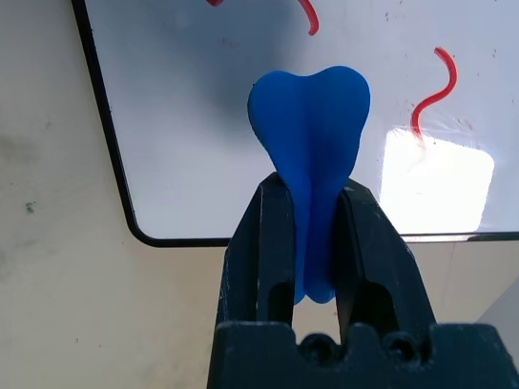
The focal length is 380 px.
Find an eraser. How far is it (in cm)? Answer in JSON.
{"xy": [309, 136], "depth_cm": 10.5}
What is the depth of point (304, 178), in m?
0.108
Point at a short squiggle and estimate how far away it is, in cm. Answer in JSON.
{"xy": [450, 81], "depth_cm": 16.6}
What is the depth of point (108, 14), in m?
0.153
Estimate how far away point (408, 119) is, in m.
0.173
